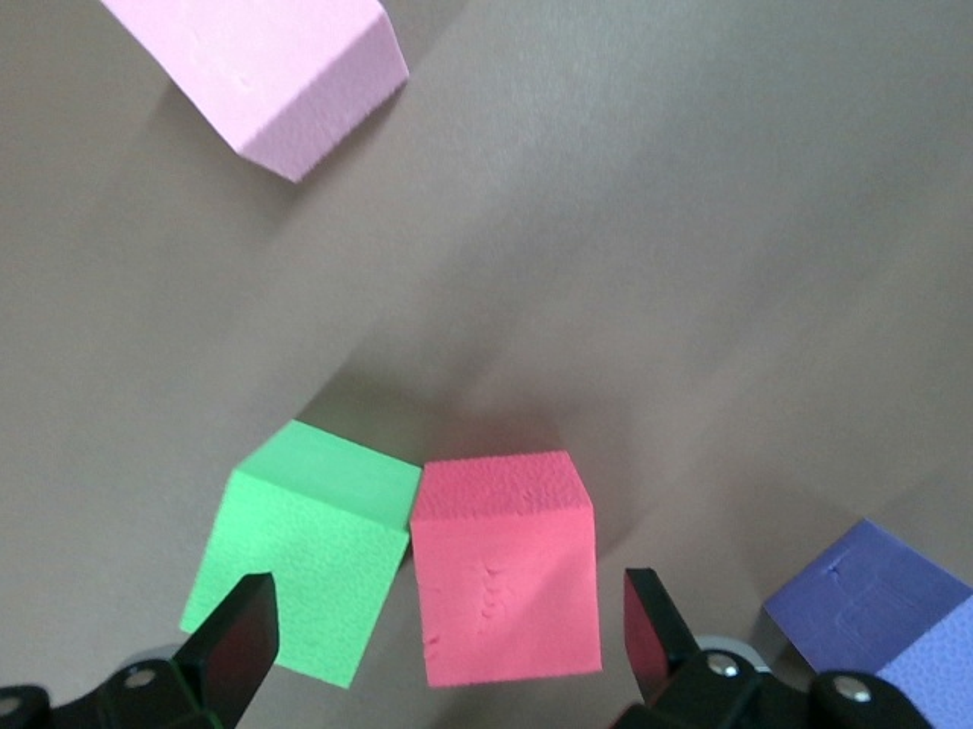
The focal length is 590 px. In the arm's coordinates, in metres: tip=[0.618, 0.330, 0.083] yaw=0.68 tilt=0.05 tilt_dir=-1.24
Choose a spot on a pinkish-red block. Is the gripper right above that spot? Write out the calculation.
Pinkish-red block: at (502, 524)
Going straight down, the gripper lands at: (457, 535)
Error right in the image ≈ 0.015 m
Error up in the image ≈ 0.004 m
Image right, in the arm's axes = (cos(yaw), sin(yaw)) = (cos(0.68), sin(0.68)) = (0.778, 0.629)
Image up, in the arm's axes = (-sin(yaw), cos(yaw)) = (-0.629, 0.778)
Move = error right · image right + error up · image up = 0.015 · (0.778, 0.629) + 0.004 · (-0.629, 0.778) = (0.009, 0.013) m
Goal = tip + move = (0.618, 0.330) + (0.009, 0.013) = (0.627, 0.343) m
Distance to move = √(0.009² + 0.013²) = 0.016 m
Lined up (within 0.02 m)? 0.016 < 0.02, so yes
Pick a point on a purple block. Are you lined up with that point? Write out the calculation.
Purple block: at (870, 596)
Going straight down, the gripper lands at: (457, 535)
Error right in the image ≈ 0.158 m
Error up in the image ≈ -0.040 m
Image right, in the arm's axes = (cos(yaw), sin(yaw)) = (cos(0.68), sin(0.68)) = (0.778, 0.629)
Image up, in the arm's axes = (-sin(yaw), cos(yaw)) = (-0.629, 0.778)
Move = error right · image right + error up · image up = 0.158 · (0.778, 0.629) + (-0.040) · (-0.629, 0.778) = (0.148, 0.068) m
Goal = tip + move = (0.618, 0.330) + (0.148, 0.068) = (0.766, 0.398) m
Distance to move = √(0.148² + 0.068²) = 0.163 m
Lined up (within 0.02 m)? 0.163 ≥ 0.02, so no
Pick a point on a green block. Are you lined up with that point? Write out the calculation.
Green block: at (315, 509)
Going straight down, the gripper lands at: (457, 535)
Error right in the image ≈ -0.044 m
Error up in the image ≈ 0.010 m
Image right, in the arm's axes = (cos(yaw), sin(yaw)) = (cos(0.68), sin(0.68)) = (0.778, 0.629)
Image up, in the arm's axes = (-sin(yaw), cos(yaw)) = (-0.629, 0.778)
Move = error right · image right + error up · image up = -0.044 · (0.778, 0.629) + 0.010 · (-0.629, 0.778) = (-0.041, -0.020) m
Goal = tip + move = (0.618, 0.330) + (-0.041, -0.020) = (0.577, 0.310) m
Distance to move = √((-0.041)² + (-0.020)²) = 0.046 m
Lined up (within 0.02 m)? 0.046 ≥ 0.02, so no
